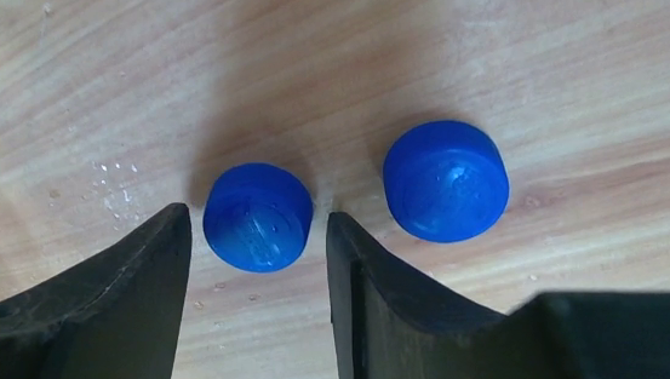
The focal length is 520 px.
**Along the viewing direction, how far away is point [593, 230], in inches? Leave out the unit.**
5.9

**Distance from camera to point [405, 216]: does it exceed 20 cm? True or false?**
false

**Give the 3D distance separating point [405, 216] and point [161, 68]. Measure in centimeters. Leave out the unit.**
7.3

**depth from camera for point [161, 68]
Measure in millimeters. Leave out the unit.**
128

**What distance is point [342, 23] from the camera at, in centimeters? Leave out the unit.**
12.1

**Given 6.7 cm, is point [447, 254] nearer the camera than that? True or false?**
false

